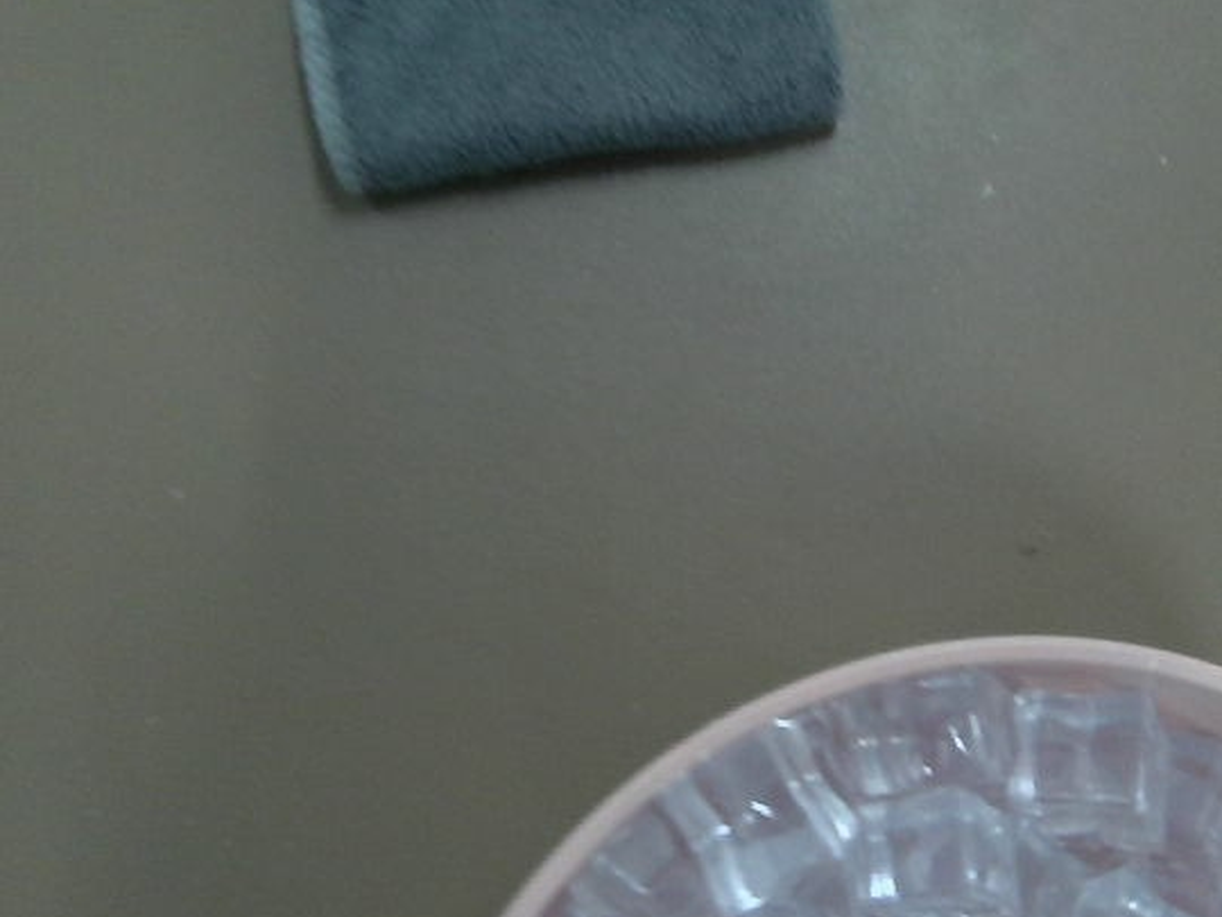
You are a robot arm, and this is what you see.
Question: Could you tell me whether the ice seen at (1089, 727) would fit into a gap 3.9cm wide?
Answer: yes

